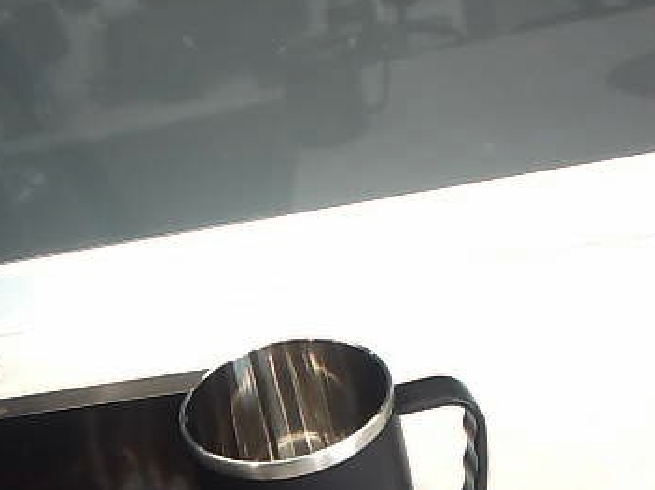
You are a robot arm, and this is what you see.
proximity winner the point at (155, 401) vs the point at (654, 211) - The point at (155, 401)
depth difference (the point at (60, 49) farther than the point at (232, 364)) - 0.245 m
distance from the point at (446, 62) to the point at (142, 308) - 0.302 m
